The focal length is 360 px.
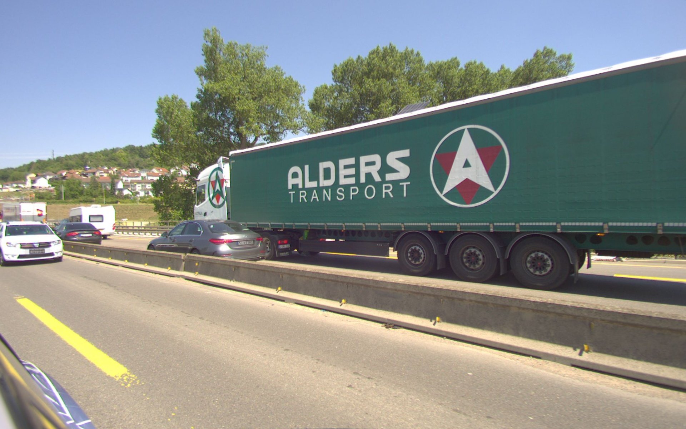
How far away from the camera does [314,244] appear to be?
12.7m

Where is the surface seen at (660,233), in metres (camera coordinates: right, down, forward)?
(5.55, 0.34, 6.13)

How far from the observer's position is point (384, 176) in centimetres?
916

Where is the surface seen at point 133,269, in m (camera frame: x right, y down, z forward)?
(-6.08, 1.62, 10.59)

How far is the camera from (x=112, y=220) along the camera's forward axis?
92.1 feet

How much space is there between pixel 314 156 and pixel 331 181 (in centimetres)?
107

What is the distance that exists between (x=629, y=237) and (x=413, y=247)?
5.85 metres

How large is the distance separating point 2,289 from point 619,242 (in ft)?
42.0

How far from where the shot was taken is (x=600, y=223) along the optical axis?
627cm

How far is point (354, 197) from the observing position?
9.79 m

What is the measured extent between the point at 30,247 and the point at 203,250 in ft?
30.0

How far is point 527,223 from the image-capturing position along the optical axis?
703 centimetres

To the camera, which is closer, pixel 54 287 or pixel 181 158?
pixel 54 287

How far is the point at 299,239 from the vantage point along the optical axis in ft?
41.4

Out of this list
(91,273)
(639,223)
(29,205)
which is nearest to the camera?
(639,223)

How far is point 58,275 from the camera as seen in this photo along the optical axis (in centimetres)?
998

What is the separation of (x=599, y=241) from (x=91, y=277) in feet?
38.2

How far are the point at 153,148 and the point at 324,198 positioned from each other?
136 feet

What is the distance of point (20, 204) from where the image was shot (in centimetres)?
4239

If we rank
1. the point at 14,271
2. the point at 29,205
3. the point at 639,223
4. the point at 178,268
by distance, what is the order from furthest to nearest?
the point at 29,205, the point at 14,271, the point at 178,268, the point at 639,223

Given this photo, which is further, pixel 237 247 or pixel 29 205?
pixel 29 205

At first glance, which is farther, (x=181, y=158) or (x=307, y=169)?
(x=181, y=158)

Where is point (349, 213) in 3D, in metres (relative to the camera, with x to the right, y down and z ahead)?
(0.33, 0.01, 9.92)
